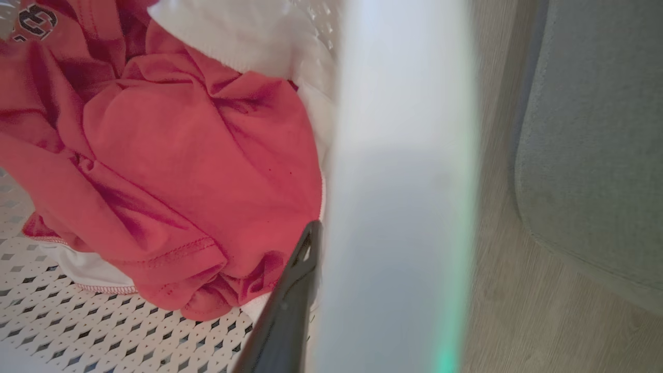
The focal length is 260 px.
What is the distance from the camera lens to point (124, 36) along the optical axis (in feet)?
0.53
